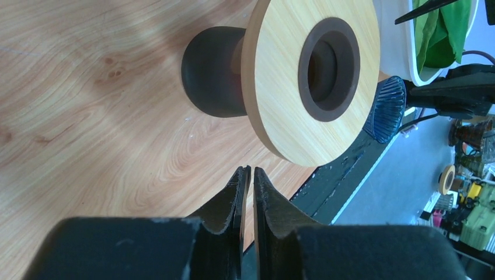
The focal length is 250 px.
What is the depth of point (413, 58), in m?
0.357
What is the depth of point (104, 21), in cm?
19.7
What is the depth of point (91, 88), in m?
0.201
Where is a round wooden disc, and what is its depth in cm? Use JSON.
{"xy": [448, 176], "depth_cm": 79.6}
